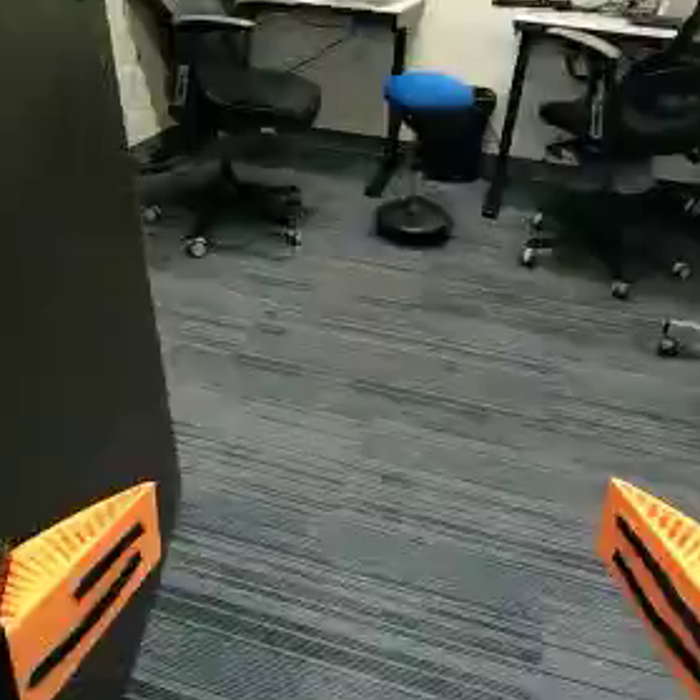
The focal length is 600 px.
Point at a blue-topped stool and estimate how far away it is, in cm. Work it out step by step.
Position in the image: (455, 104)
Edge pixels: (429, 243), (440, 73)
Size in the image = √((440 − 429)² + (243 − 73)²) = 170 px
True size ≈ 60.8 cm
Depth = focal length × true size ÷ size in the image = 600 × 60.8 ÷ 170 = 214.6 cm
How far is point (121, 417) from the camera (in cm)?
89.2
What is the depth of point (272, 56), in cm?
310.4
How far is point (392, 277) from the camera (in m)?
2.188
